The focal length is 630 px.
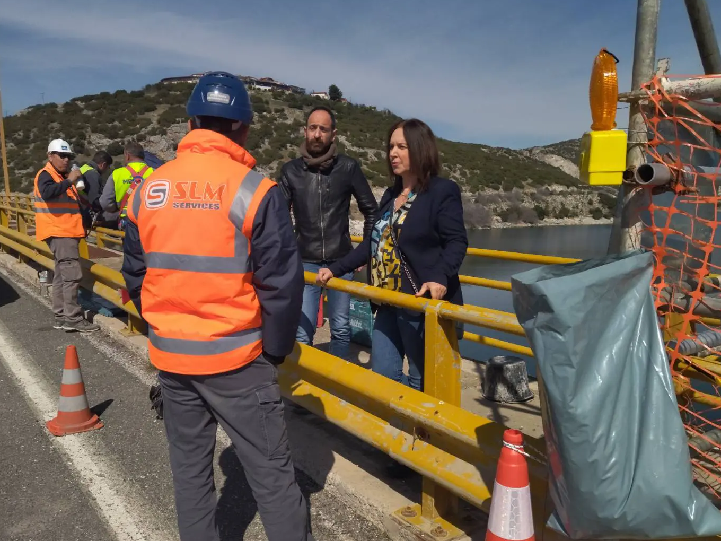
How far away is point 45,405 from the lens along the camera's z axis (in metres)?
4.97

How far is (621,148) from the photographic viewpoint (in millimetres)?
2022

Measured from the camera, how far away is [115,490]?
356 cm

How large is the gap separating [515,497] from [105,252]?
29.1 feet

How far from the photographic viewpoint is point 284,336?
246 centimetres

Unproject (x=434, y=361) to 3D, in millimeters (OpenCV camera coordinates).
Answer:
(339, 421, 2875)

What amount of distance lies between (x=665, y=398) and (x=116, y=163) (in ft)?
173

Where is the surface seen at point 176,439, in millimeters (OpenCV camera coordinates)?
(-767, 705, 2566)

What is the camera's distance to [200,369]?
7.85 ft

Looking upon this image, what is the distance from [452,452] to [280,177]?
106 inches

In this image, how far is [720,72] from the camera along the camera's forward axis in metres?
2.90

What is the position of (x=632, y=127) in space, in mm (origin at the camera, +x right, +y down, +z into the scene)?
(914, -482, 2155)

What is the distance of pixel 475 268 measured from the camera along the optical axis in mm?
5550

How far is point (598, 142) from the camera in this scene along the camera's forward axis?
2.02 metres

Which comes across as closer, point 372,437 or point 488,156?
point 372,437

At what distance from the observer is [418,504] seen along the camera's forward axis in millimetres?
3139

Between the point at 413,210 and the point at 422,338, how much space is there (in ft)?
2.31

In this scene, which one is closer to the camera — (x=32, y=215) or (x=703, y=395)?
(x=703, y=395)

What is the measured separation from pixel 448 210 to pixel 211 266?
146cm

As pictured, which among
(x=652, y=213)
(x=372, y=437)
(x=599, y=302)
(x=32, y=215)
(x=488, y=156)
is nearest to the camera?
(x=599, y=302)

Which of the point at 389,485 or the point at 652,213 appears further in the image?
the point at 389,485

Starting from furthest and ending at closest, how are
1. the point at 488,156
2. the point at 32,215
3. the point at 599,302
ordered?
the point at 488,156
the point at 32,215
the point at 599,302

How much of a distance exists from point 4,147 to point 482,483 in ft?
85.1
